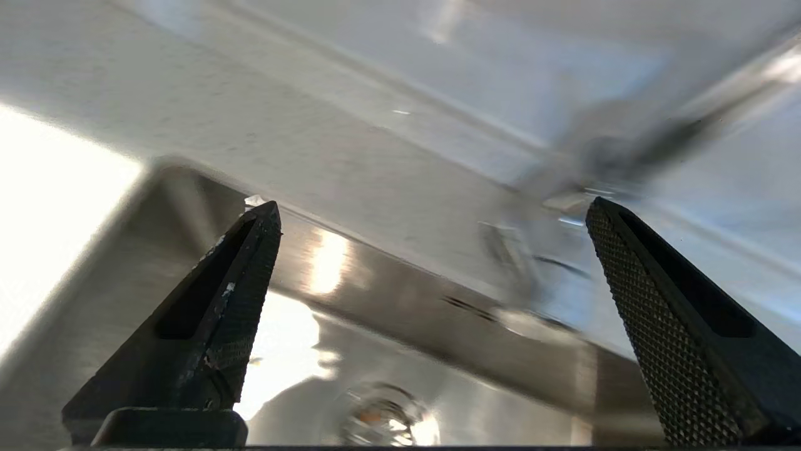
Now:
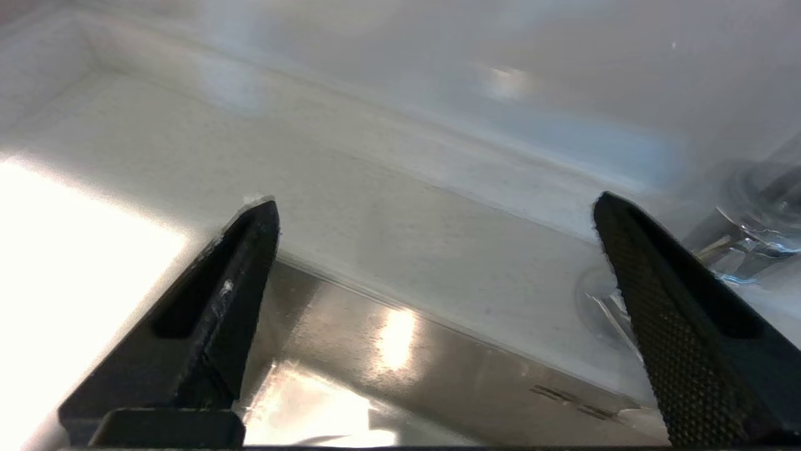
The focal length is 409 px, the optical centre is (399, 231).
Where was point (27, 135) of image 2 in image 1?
out of view
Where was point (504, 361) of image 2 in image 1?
[421, 277]
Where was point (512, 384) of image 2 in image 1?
[427, 295]
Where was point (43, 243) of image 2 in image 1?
out of view
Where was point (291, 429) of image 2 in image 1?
hidden
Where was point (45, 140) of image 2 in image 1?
out of view
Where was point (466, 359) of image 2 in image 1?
[393, 277]
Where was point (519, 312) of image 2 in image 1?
[433, 241]
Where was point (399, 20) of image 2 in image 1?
out of view
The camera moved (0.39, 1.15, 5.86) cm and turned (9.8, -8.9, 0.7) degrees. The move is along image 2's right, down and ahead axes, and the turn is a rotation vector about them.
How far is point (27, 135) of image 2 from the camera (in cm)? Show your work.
Same point in image 1: out of view, so can't triangulate
Estimated depth ≈ 24.2 cm
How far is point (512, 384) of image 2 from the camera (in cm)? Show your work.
Same point in image 1: (427, 295)
Lens distortion: small
Corrected for the turn = (427, 295) rotated by (-9.8, 8.9, -0.7) degrees = (496, 371)
Disparity in x = 496 - 512 = -16 px
Pixels from centre = 496 - 399 = 97 px
Depth = (focal length × move right - pixels from centre × move ahead) / disparity = (409 × 0.39 - 97 × 5.86) / (-16) = (159.51 - 568.42) / (-16) = -408.91 / (-16) = 25.6 cm
